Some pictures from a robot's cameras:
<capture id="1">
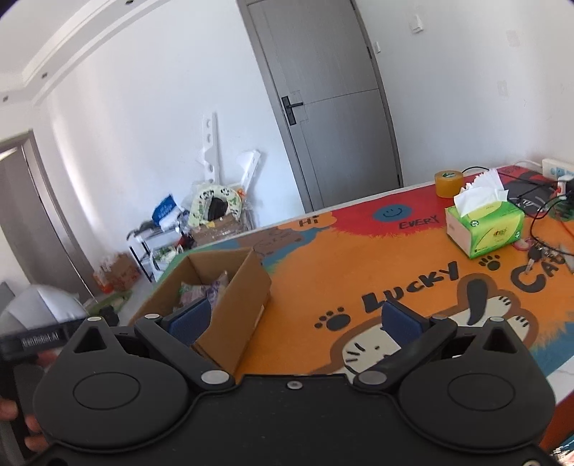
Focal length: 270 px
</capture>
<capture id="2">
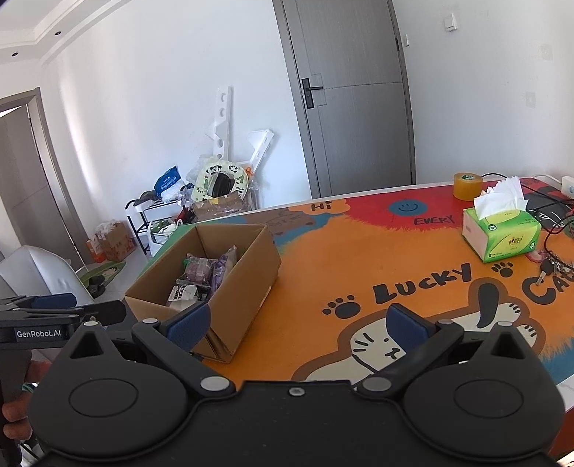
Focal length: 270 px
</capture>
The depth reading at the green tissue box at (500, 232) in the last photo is 0.3 m.
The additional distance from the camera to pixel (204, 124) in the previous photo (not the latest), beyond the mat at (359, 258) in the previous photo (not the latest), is 1.4 m.
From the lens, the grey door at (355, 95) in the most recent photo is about 1.8 m away.
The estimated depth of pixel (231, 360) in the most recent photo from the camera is 0.3 m.
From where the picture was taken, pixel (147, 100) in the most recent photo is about 1.9 m away.
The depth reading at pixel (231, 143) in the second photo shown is 2.0 m.
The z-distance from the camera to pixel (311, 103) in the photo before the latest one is 1.8 m.
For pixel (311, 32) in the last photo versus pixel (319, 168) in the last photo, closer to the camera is pixel (311, 32) in the last photo.
